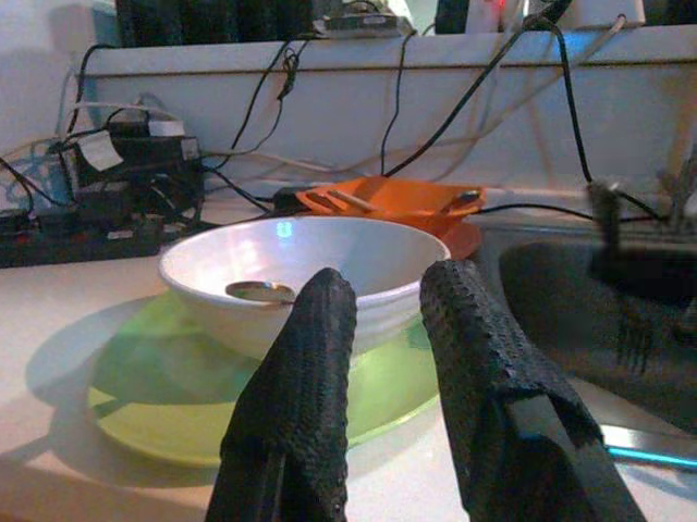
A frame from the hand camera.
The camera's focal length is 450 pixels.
From where the camera is, is the white bowl at (x=293, y=273) the more distant one compared to pixel (x=649, y=439)? (yes/no)
Yes.
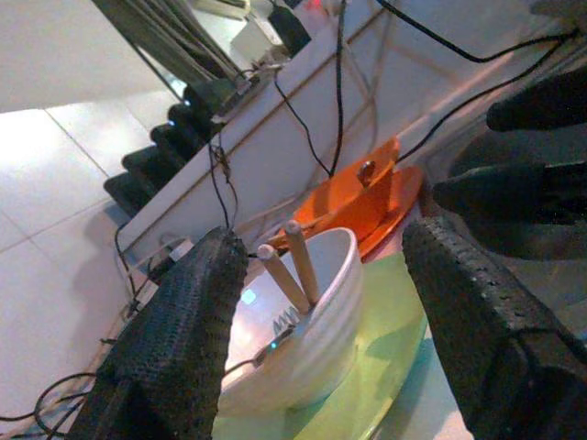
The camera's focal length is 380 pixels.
From where the camera is, is the white bowl at (x=312, y=321) the more distant one compared to pixel (x=322, y=407)? (yes/no)
No.
